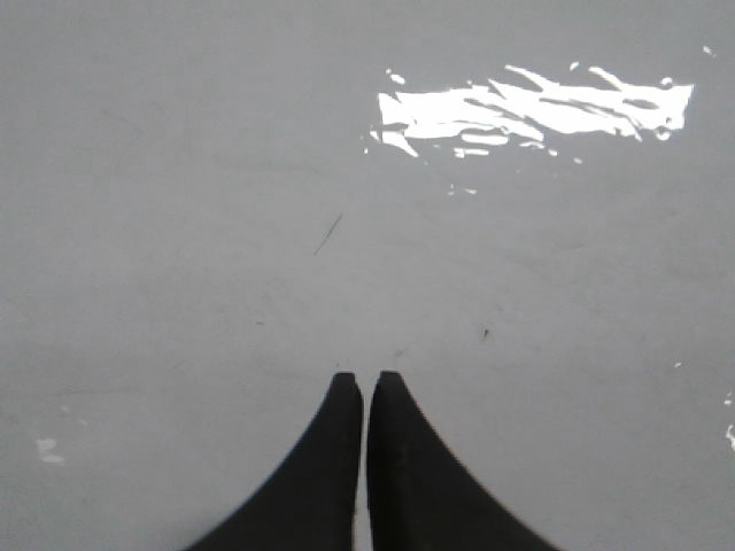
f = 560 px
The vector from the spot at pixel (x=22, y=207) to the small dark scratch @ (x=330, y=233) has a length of 11 centimeters.
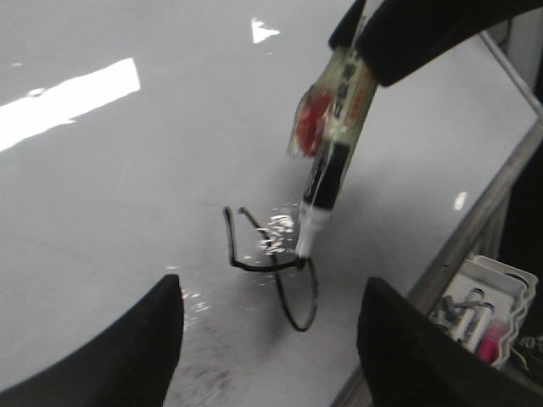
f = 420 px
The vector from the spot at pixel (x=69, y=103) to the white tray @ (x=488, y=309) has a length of 48 centimeters.
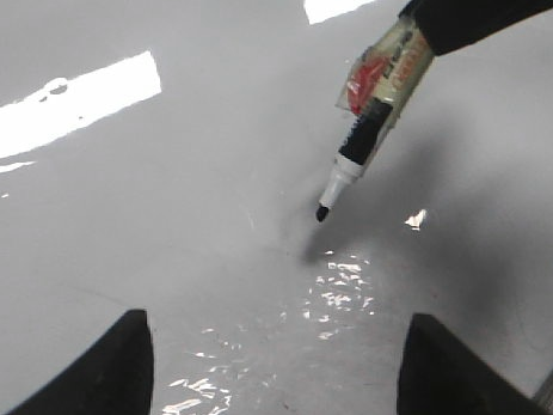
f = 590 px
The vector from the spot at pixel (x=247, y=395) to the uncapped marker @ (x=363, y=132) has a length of 12 centimeters.
